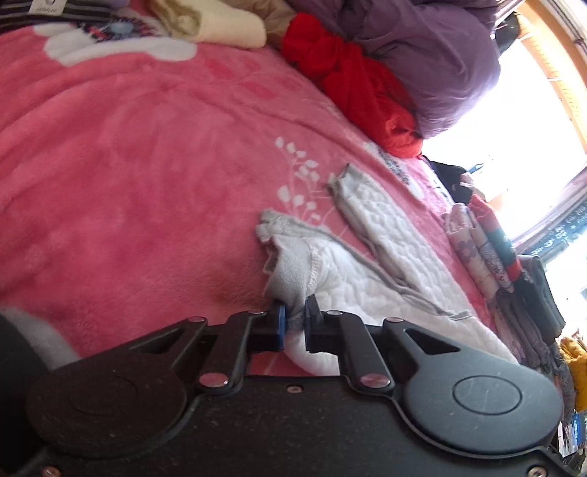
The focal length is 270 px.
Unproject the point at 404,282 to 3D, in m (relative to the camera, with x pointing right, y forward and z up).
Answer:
(0.124, 0.288, -0.052)

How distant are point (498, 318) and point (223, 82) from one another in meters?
0.763

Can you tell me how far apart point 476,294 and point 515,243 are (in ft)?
6.546

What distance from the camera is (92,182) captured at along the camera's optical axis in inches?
4.85

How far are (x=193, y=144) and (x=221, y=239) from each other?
0.085 metres

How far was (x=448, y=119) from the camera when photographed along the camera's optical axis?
0.562 meters

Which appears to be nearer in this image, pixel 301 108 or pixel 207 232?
pixel 207 232

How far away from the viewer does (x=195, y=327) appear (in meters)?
0.087

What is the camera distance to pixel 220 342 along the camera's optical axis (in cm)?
7.8

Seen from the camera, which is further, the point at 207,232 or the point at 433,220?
the point at 433,220

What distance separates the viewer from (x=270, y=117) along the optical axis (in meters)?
0.303

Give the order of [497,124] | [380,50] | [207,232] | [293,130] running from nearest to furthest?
1. [207,232]
2. [293,130]
3. [380,50]
4. [497,124]

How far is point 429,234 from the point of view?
0.451 m

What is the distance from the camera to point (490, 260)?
19.78 inches

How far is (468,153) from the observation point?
2858 millimetres

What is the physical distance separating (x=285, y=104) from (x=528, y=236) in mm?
2457

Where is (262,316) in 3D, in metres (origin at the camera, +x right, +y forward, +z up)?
(-0.013, 0.107, -0.032)

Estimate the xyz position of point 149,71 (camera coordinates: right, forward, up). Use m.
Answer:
(-0.138, 0.198, 0.157)

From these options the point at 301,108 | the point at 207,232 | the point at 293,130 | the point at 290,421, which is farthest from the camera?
the point at 301,108

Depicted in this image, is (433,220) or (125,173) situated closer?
(125,173)

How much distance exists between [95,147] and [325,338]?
17.1 centimetres

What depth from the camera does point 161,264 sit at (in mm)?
134

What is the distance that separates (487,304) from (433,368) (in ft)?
2.195
